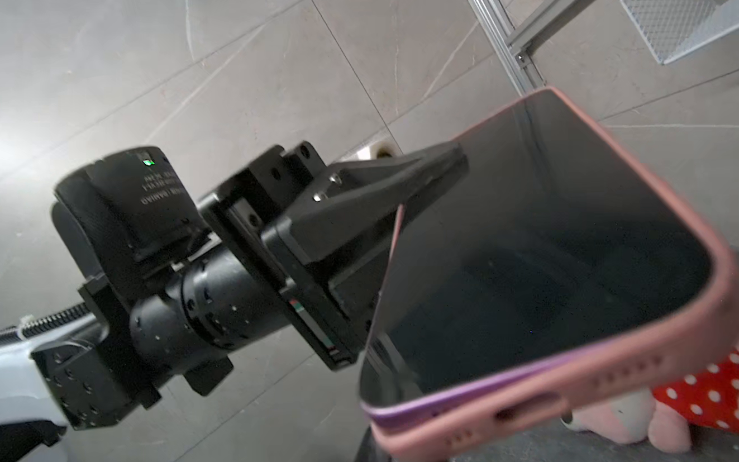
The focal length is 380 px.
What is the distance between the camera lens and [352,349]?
0.175 meters

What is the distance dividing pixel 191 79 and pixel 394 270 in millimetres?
656

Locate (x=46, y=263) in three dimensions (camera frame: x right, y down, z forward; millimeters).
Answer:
(-489, 47, 629)

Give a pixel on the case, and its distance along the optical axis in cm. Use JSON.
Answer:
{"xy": [557, 413], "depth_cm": 5.6}

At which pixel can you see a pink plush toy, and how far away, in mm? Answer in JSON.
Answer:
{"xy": [702, 400], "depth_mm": 300}

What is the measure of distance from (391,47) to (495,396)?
708mm

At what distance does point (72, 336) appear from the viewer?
9.05 inches

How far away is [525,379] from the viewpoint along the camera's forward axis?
0.189 ft

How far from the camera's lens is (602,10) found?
51.2 centimetres

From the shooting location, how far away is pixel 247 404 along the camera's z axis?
0.685m

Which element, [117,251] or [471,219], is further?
[117,251]

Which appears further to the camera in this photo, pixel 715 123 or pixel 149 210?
pixel 715 123

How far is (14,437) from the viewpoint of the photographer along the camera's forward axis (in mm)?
368

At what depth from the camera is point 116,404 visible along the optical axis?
0.218 m

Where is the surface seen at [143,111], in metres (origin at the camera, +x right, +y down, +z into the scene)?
(-0.358, -0.180, 0.641)

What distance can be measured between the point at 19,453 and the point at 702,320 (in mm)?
507

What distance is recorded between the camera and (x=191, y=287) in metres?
0.194

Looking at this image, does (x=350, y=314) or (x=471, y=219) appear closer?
(x=471, y=219)

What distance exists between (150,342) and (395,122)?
0.556 m
